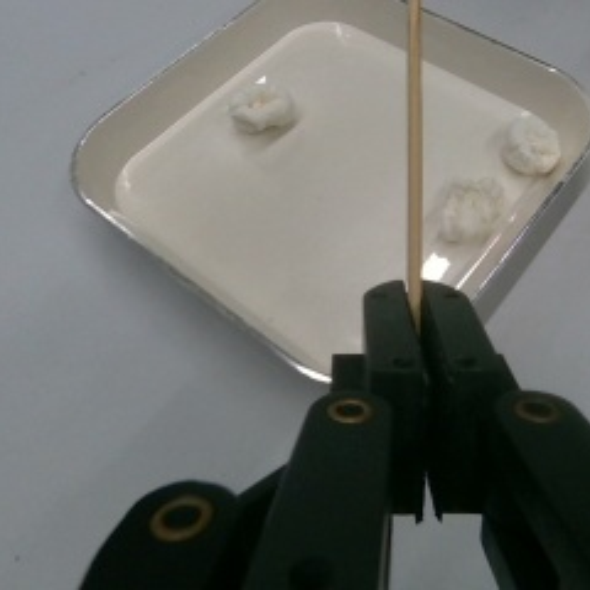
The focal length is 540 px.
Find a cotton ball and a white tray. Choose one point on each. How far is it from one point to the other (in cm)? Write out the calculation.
Cotton ball: pixel (532, 143), depth ≈ 19.4 cm
White tray: pixel (264, 212), depth ≈ 19.7 cm
Offset across the image ≈ 10.1 cm
Depth offset = 19.7 - 19.4 = 0.3 cm
Total distance = sqrt(offset across the image^2 + depth offset^2) = sqrt(10.1^2 + 0.3^2) = 10.1 cm
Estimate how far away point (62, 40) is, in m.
0.248
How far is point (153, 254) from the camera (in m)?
0.172
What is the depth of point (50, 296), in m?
0.184
